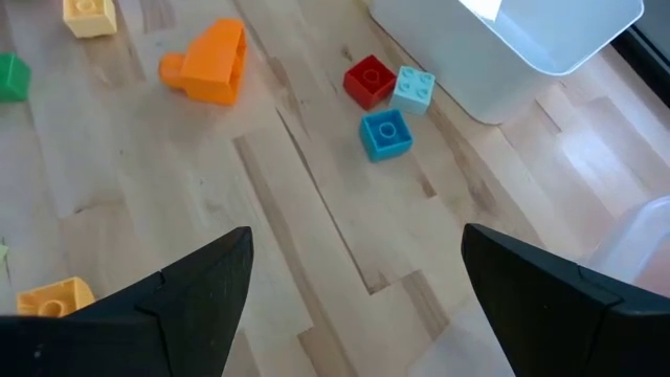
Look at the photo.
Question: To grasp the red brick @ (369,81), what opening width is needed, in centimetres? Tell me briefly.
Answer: Around 3.7 cm, I'd say.

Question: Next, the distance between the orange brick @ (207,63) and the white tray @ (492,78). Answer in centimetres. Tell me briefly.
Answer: About 21.9 cm apart.

